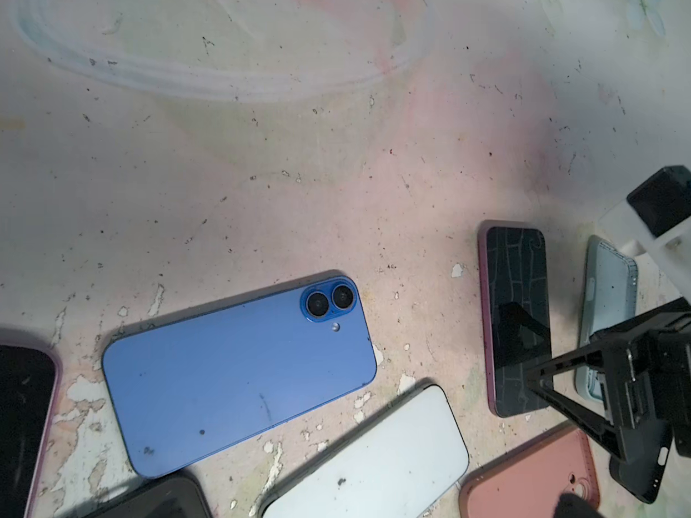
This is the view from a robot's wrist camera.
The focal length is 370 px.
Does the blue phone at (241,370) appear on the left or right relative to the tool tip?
Left!
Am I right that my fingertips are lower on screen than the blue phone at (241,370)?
Yes.
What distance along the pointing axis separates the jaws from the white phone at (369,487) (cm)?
10.6 centimetres or so.
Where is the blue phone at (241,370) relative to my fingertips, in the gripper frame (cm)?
The fingertips will meet the blue phone at (241,370) after a gripper-frame move of 7.0 centimetres to the left, 4.4 centimetres down and 11.4 centimetres forward.
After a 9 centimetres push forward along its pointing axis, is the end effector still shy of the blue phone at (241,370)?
yes
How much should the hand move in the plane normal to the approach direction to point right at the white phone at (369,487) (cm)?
It's 0.3 centimetres to the right and 12.8 centimetres down.
